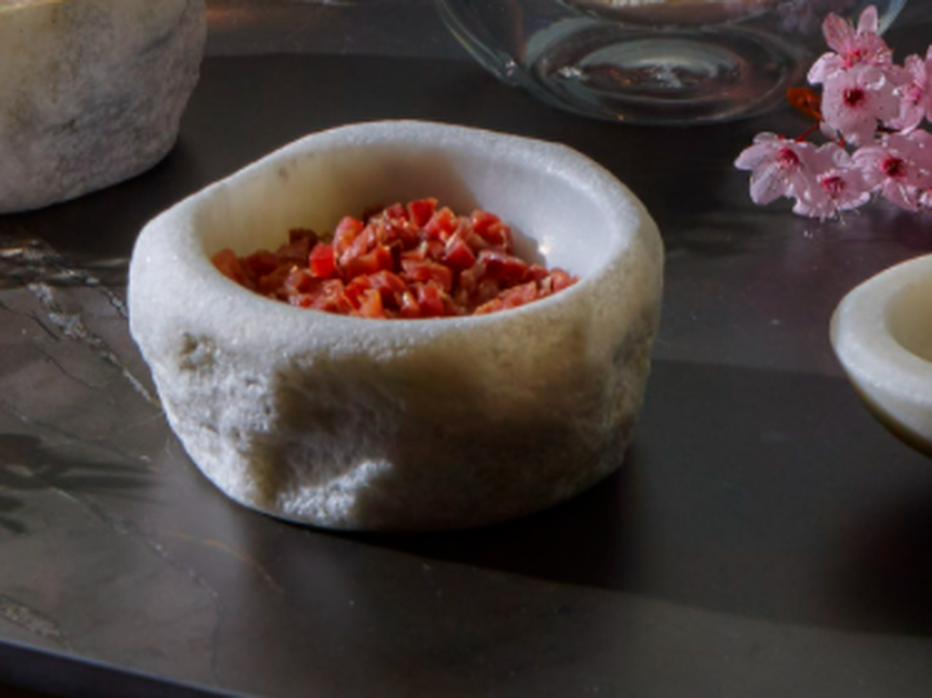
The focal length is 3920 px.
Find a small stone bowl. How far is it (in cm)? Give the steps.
Location: (404, 377)
Edge pixels: (140, 347), (654, 322)
Size in pixels = √((654 - 140)² + (347 - 322)²) = 515 px
Physical size ≈ 12.5 cm
Depth = focal length × physical size / size in pixels = 3920 × 12.5 / 515 = 95.1 cm
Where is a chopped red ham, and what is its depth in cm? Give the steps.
Location: (399, 265)
Edge pixels: (215, 265), (564, 270)
Size in pixels = √((564 - 215)² + (270 - 265)²) = 349 px
Physical size ≈ 8.7 cm
Depth = focal length × physical size / size in pixels = 3920 × 8.7 / 349 = 97.7 cm
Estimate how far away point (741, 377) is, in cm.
100.3
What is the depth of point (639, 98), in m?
1.108
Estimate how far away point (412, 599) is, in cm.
93.6
